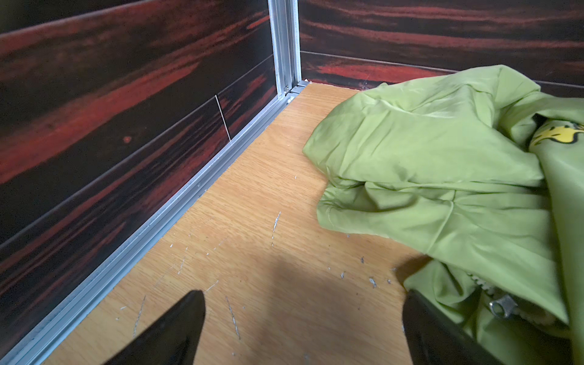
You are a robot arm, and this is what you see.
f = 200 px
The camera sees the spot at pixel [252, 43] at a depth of 35.5 centimeters.
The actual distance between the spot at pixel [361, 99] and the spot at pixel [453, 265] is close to 13.8 centimeters.
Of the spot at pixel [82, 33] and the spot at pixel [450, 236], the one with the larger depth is the spot at pixel [82, 33].
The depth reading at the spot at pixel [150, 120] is 24.7 centimeters.
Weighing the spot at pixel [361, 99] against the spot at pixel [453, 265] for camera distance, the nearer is the spot at pixel [453, 265].
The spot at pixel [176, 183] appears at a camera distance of 30.0 centimeters.
